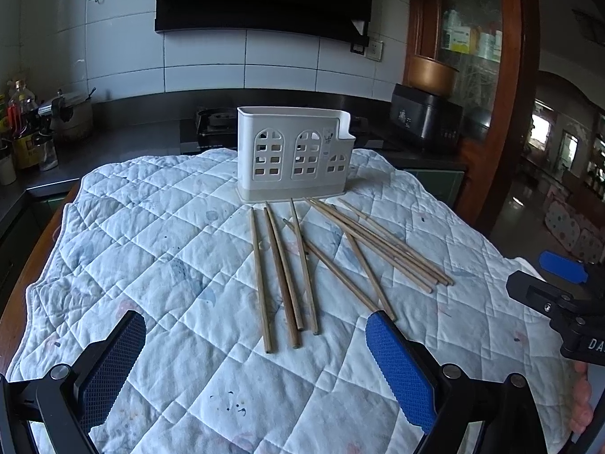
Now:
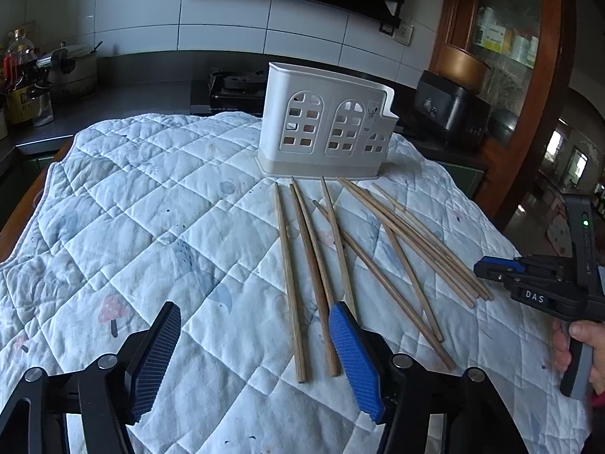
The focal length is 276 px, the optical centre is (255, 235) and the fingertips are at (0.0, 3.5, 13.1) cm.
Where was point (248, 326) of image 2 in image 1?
[227, 315]
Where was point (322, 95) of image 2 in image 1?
[282, 130]
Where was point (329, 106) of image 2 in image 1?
[289, 138]
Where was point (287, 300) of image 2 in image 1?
[258, 295]
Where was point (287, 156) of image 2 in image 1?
[260, 185]
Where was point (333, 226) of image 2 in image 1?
[298, 237]
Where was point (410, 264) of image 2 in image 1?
[367, 262]
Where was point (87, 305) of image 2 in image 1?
[106, 309]
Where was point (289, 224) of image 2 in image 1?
[262, 240]
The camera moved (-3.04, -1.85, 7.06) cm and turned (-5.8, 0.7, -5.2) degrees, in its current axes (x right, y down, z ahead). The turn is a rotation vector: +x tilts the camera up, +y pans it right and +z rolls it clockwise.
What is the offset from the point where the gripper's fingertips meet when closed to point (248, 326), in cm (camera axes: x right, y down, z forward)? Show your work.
Match in image 1: (227, 315)
Lens distortion: small
Corrected for the turn = (227, 315) rotated by (5.8, -0.7, 5.2) degrees = (219, 283)
Disparity in y = 283 - 326 = -43 px
Pixels from centre = 283 - 235 = 48 px
Depth = (focal length * move down - pixels from centre * move ahead) / disparity = (276 * (-1.85) - 48 * 7.06) / (-43) = (-510.6 - 338.88) / (-43) = -849.48 / (-43) = 19.8 cm
Right of the camera: about -0.6 cm
Down from the camera: about 6.8 cm
Offset = (right, down, depth) - fingertips = (-0.6, 6.8, 19.8) - (0.0, 3.5, 13.1) = (-0.6, 3.3, 6.7) cm
Would the fingertips close on that exact spot? no
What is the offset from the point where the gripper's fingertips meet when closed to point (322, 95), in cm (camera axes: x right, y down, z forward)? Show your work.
Match in image 1: (282, 130)
Lens distortion: too large to triangulate
Depth: about 28.7 cm
Right of the camera: about 7.9 cm
Down from the camera: about -16.4 cm
Offset = (right, down, depth) - fingertips = (7.9, -16.4, 28.7) - (0.0, 3.5, 13.1) = (7.9, -19.9, 15.6) cm
Would the fingertips close on that exact spot? no
